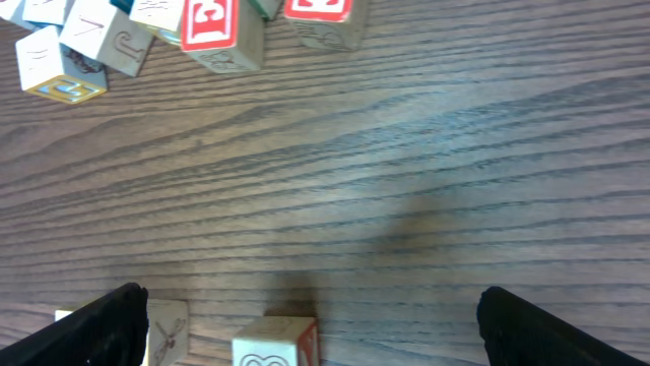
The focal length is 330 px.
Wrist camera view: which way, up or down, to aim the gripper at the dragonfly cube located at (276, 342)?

Down.

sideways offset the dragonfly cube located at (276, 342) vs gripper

Left 0.7 inches.

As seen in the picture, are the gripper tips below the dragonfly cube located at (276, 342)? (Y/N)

N.

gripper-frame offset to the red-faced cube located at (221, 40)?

Left 1.9 inches / up 2.7 inches / forward 3.7 inches.

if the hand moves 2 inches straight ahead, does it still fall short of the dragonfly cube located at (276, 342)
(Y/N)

N.

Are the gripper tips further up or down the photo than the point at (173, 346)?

Up.

